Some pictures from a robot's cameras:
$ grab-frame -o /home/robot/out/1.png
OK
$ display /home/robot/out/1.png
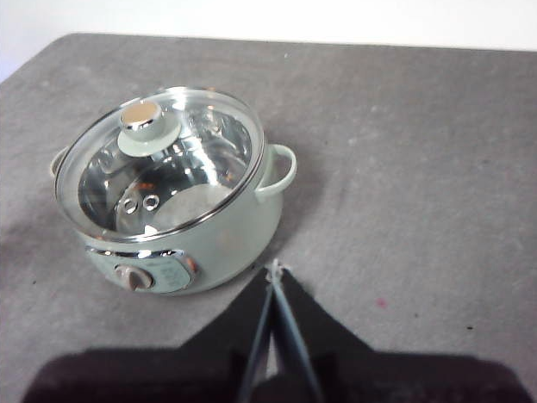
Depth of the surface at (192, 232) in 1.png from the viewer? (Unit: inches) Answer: About 14.8in from the camera.
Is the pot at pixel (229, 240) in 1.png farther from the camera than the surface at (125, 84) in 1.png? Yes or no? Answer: No.
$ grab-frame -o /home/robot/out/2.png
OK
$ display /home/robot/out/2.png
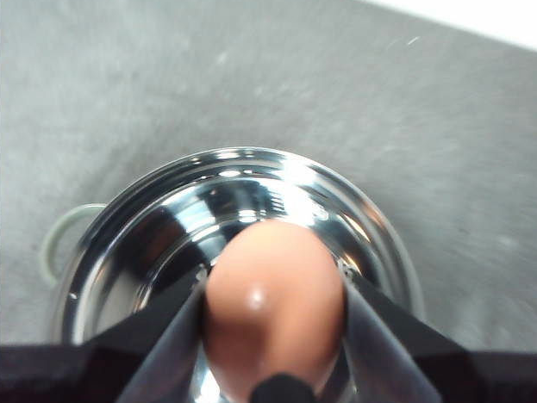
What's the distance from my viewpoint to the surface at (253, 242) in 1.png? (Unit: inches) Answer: It's about 17.4in away.
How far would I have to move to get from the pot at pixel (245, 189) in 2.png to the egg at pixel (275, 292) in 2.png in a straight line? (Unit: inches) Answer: approx 7.7in
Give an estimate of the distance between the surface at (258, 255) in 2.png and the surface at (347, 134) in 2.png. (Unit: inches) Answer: Straight line: 14.9in.
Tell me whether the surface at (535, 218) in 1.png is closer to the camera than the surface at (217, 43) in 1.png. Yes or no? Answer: Yes.
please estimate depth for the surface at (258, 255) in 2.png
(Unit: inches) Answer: It's roughly 4.2in from the lens.
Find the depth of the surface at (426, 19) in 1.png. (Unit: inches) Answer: 26.6in or so.
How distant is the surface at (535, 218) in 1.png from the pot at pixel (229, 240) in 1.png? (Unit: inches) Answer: Best guess: 14.3in.
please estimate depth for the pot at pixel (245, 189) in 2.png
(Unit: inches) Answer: It's roughly 11.5in from the lens.
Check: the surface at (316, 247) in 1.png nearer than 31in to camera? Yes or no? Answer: Yes.
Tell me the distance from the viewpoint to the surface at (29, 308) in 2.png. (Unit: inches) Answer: The surface at (29, 308) in 2.png sits about 15.9in away.
